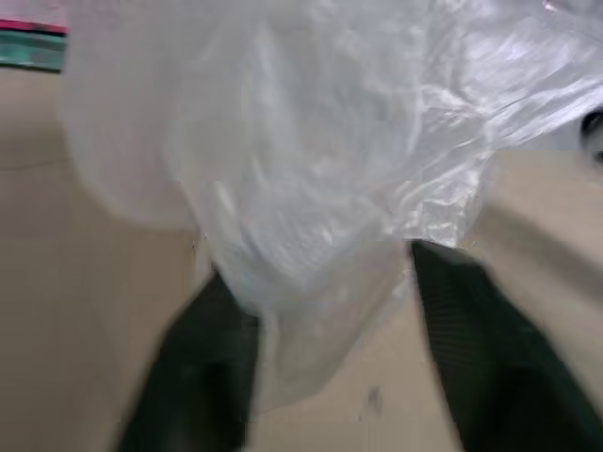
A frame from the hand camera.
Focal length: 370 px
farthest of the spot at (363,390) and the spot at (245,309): spot at (363,390)
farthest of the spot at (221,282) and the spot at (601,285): spot at (601,285)
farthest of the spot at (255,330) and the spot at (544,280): spot at (544,280)
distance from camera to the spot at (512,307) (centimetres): 7
